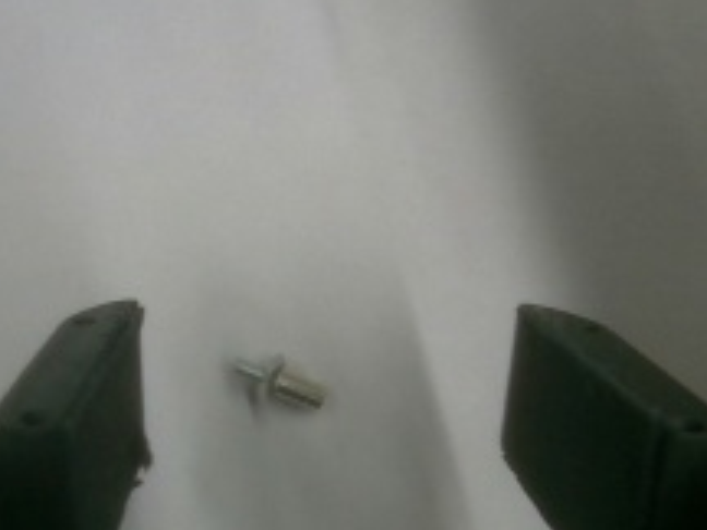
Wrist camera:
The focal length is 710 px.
(1) Could you estimate how far the small screw near (276, 384) is from the camera? A rough figure will do. Reply in plain English.
Solution: It's roughly 12 centimetres from the lens.
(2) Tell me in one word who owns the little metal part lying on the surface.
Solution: Unknown
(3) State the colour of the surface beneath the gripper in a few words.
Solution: Pale grey or off-white
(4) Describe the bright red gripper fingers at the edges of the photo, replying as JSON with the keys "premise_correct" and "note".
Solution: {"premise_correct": false, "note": "The gripper fingers are dark, close to black, not bright red."}
